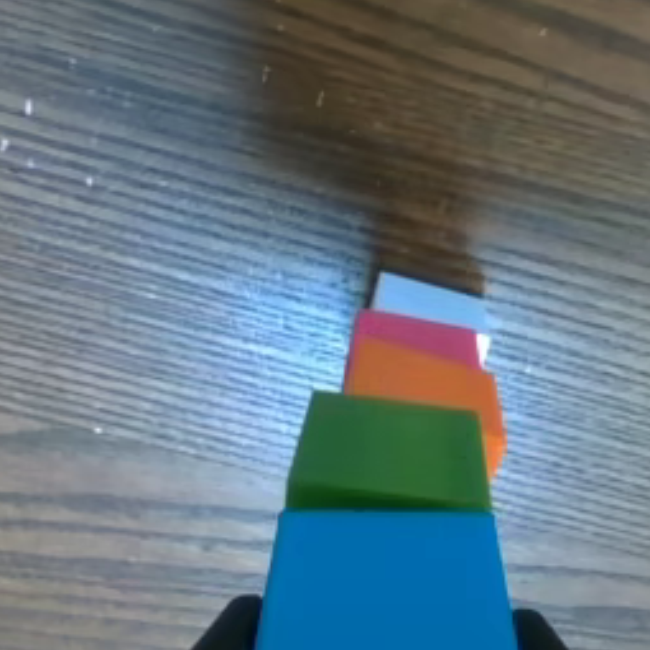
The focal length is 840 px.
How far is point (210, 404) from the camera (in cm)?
21.3
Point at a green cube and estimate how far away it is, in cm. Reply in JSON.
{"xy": [388, 457], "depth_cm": 10.6}
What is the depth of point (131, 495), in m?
0.225
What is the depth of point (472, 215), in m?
0.190
